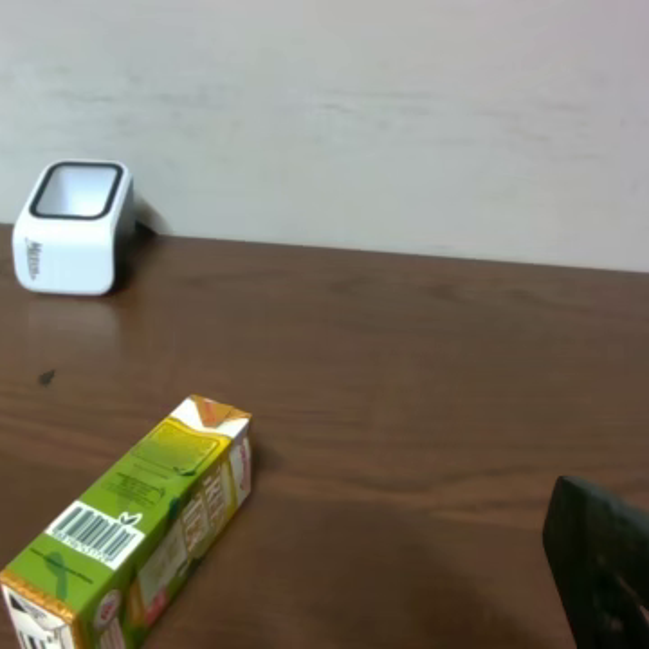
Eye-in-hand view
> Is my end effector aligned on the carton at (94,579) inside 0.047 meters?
nope
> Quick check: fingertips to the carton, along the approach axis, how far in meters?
Along the tool axis, the carton sits beyond the tool tip by 0.080 meters.
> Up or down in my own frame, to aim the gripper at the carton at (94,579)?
In gripper coordinates, pointing straight at the carton at (94,579) requires the gripper to move down.
